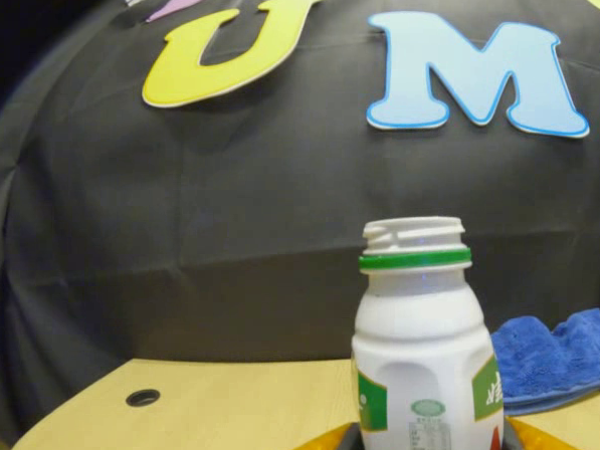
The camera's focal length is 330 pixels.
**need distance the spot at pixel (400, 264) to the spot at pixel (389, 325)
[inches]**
approximately 0.8 inches

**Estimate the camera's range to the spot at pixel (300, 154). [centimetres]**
approximately 48.1 centimetres

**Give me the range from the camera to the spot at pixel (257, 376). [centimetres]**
approximately 42.2 centimetres

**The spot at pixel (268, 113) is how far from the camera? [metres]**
approximately 0.503 metres

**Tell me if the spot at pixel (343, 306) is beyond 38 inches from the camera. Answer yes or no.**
no

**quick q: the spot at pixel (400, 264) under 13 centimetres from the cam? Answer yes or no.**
yes

